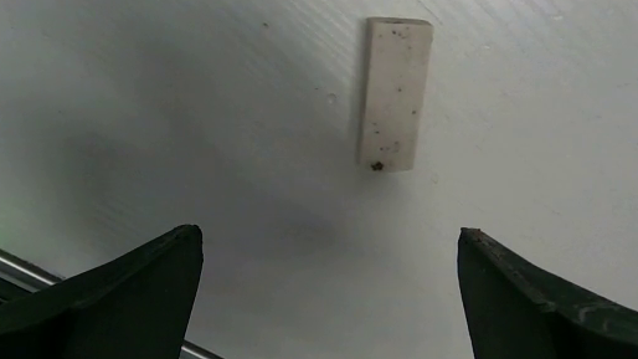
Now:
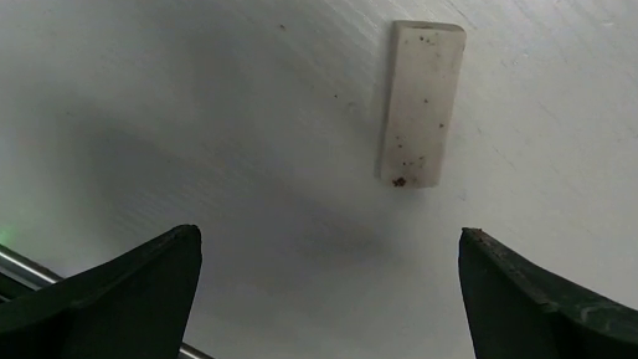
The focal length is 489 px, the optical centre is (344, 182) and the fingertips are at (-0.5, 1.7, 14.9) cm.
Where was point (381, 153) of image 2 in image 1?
[360, 139]
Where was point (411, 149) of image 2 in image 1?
[387, 135]
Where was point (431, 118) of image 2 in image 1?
[404, 106]
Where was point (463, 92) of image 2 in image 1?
[433, 81]
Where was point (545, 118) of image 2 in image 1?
[506, 104]
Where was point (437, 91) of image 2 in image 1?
[409, 80]
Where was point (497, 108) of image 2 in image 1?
[463, 96]
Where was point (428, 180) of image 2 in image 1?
[404, 164]
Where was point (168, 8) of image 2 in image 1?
[157, 8]
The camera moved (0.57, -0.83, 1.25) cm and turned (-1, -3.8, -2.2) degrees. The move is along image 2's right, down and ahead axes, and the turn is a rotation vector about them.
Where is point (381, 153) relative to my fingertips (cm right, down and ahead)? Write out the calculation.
Same point in image 1: (360, 139)
Lens distortion: small
Without the rotation = (360, 139) rotated by (1, 3.8, 2.2) degrees = (394, 131)
Disparity in y = 131 - 153 = -22 px
Pixels from centre = 131 - 182 = -51 px
Depth = (focal length * move down - pixels from centre * move ahead) / disparity = (489 * (-0.83) - (-51) * 1.25) / (-22) = (-405.87 - (-63.75)) / (-22) = -342.12 / (-22) = 15.6 cm
Right of the camera = (x - centre x) * depth / focal length = (381 - 344) * 15.6 / 489 = 1.2 cm
Down from the camera = (y - centre y) * depth / focal length = (153 - 182) * 15.6 / 489 = -0.9 cm
Offset = (right, down, depth) - fingertips = (1.2, -0.9, 15.6) - (-0.5, 1.7, 14.9) = (1.7, -2.6, 0.7) cm
If I closed now, would that point be between the fingertips? no
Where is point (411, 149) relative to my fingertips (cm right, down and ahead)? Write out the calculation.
Same point in image 1: (387, 135)
Lens distortion: small
Without the rotation = (387, 135) rotated by (1, 3.8, 2.2) degrees = (422, 128)
Disparity in y = 128 - 149 = -21 px
Pixels from centre = 128 - 182 = -54 px
Depth = (focal length * move down - pixels from centre * move ahead) / disparity = (489 * (-0.83) - (-54) * 1.25) / (-21) = (-405.87 - (-67.5)) / (-21) = -338.37 / (-21) = 16.1 cm
Right of the camera = (x - centre x) * depth / focal length = (411 - 344) * 16.1 / 489 = 2.2 cm
Down from the camera = (y - centre y) * depth / focal length = (149 - 182) * 16.1 / 489 = -1.1 cm
Offset = (right, down, depth) - fingertips = (2.2, -1.1, 16.1) - (-0.5, 1.7, 14.9) = (2.7, -2.8, 1.2) cm
If I closed now, would that point be between the fingertips? no
